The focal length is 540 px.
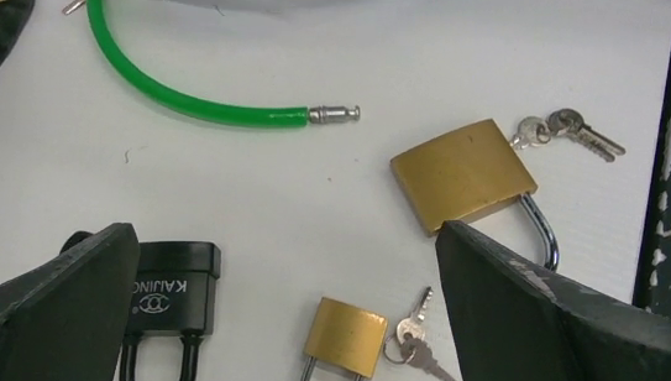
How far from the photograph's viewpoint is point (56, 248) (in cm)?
32.1

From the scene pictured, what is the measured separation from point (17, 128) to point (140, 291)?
0.180m

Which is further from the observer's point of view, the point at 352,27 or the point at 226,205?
the point at 352,27

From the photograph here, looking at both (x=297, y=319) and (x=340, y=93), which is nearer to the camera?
(x=297, y=319)

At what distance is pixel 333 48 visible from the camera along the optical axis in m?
0.373

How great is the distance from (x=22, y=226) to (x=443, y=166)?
0.265 meters

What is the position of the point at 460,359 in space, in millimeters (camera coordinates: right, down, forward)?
(30, 41, 135)

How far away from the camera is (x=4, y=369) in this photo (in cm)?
7.7

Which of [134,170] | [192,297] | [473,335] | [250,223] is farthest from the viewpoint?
[134,170]

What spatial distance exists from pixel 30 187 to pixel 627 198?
0.368 m

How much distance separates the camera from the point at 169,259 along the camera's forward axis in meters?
0.283

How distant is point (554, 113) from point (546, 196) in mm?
56

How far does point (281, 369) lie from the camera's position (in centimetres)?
28.2

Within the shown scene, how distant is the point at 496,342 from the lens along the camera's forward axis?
0.111 metres

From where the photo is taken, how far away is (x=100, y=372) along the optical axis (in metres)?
0.116

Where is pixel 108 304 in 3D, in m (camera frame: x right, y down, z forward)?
(-0.053, 0.026, 0.120)

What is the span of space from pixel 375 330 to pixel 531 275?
18.1 centimetres

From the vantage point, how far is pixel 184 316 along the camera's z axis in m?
0.273

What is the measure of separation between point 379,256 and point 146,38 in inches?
9.54

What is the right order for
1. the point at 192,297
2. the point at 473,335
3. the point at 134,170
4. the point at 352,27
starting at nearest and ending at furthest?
1. the point at 473,335
2. the point at 192,297
3. the point at 134,170
4. the point at 352,27

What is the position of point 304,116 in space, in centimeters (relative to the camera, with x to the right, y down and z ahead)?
(-2.1, -4.8, 34.3)

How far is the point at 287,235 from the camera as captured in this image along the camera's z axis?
0.314m

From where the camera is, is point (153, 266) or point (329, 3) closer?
point (153, 266)
